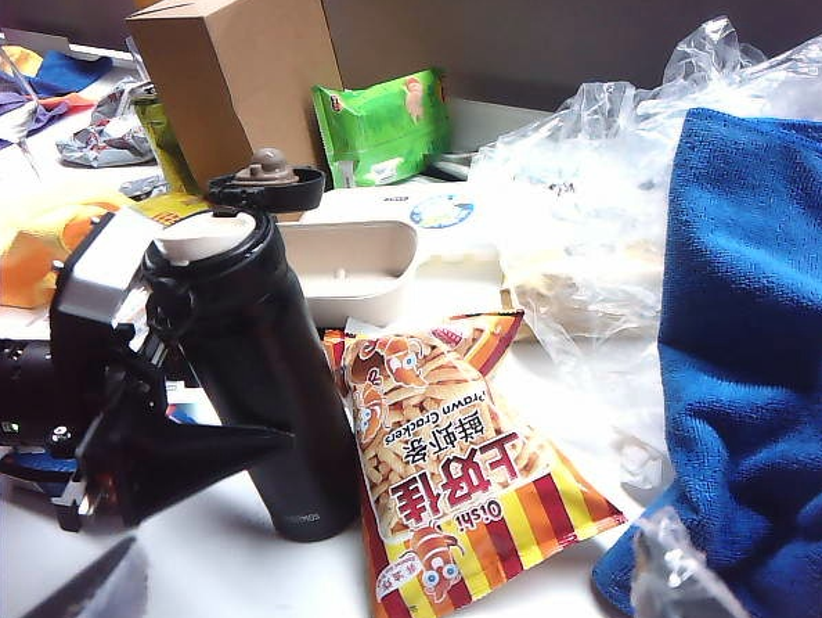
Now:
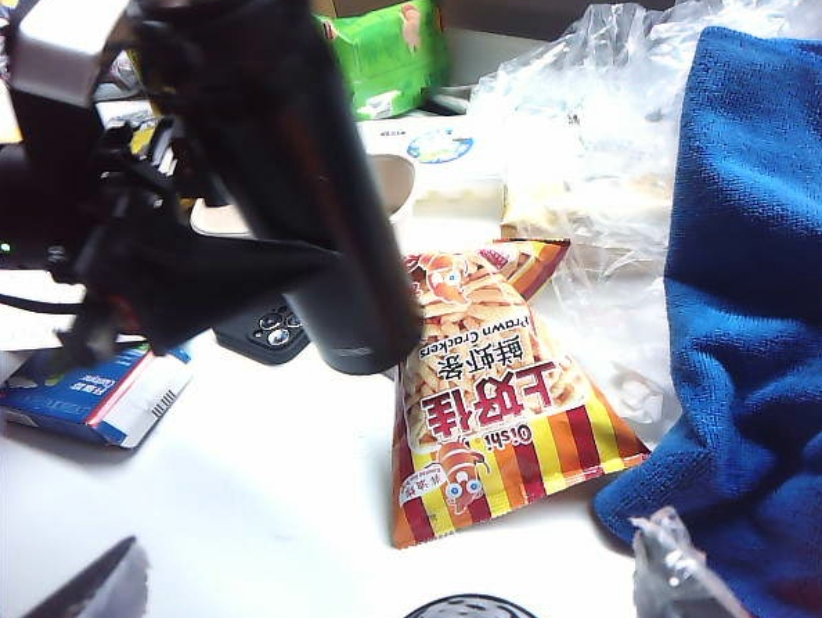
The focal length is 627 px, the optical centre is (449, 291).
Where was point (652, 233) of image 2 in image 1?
[646, 297]
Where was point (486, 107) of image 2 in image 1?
[485, 175]
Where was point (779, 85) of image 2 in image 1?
[762, 162]
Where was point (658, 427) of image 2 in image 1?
[656, 492]
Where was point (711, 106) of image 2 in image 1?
[698, 182]
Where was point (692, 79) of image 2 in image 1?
[679, 157]
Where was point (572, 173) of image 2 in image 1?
[569, 239]
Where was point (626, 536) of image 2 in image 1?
[626, 606]
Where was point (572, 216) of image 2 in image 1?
[568, 281]
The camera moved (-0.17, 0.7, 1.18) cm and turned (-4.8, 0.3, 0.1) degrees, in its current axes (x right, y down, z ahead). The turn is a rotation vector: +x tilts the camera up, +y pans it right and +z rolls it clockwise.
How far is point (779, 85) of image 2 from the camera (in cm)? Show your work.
Match in image 1: (762, 162)
Lens distortion: small
With the camera's turn undone = (762, 162) rotated by (4.8, -0.3, -0.1) degrees = (764, 106)
Shift in y = 106 - 85 = 21 px
Pixels from centre = 106 - 291 = -185 px
Depth = (focal length * move down - pixels from centre * move ahead) / shift = (627 * 0.7 - (-185) * 1.18) / 21 = (438.9 - (-218.3)) / 21 = 657.2 / 21 = 31.3 cm
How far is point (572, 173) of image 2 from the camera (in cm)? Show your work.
Match in image 1: (569, 239)
Lens distortion: small
With the camera's turn undone = (569, 239) rotated by (4.8, -0.3, -0.1) degrees = (567, 185)
Shift in y = 185 - 173 = 12 px
Pixels from centre = 185 - 291 = -106 px
Depth = (focal length * move down - pixels from centre * move ahead) / shift = (627 * 0.7 - (-106) * 1.18) / 12 = (438.9 - (-125.08)) / 12 = 563.98 / 12 = 47.0 cm
